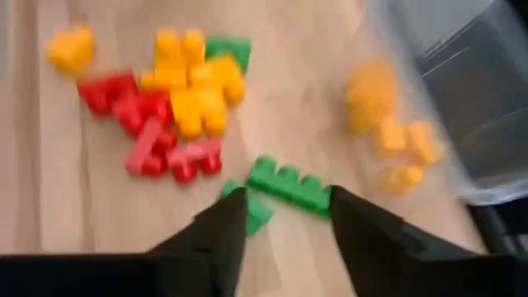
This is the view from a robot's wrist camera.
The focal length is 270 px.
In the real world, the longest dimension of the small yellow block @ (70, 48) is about 7 centimeters.
